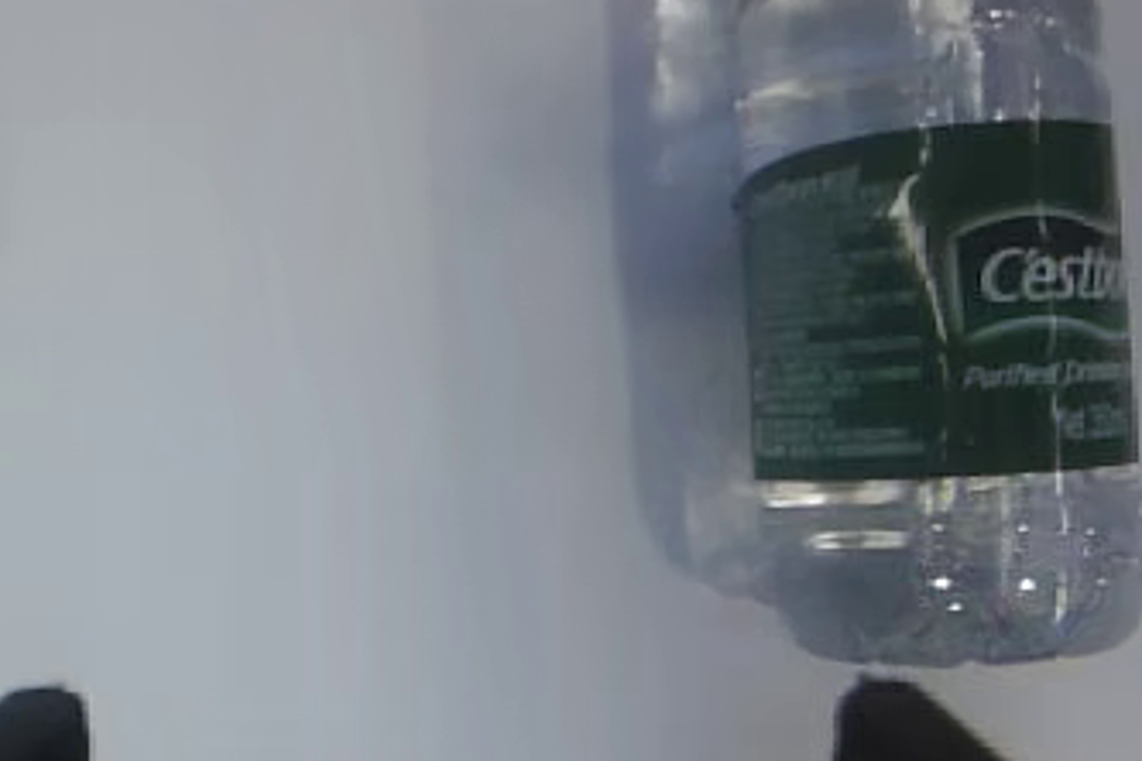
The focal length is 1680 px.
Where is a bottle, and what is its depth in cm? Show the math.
Location: (941, 351)
Edge pixels: (743, 144), (1108, 112)
Span in pixels = √((1108 − 743)² + (144 − 112)²) = 366 px
Actual span ≈ 5.6 cm
Distance from the camera = focal length × actual span / span in pixels = 1680 × 5.6 / 366 = 25.7 cm
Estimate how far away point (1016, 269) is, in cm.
25.7
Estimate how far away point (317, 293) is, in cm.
30.6
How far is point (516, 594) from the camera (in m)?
0.307
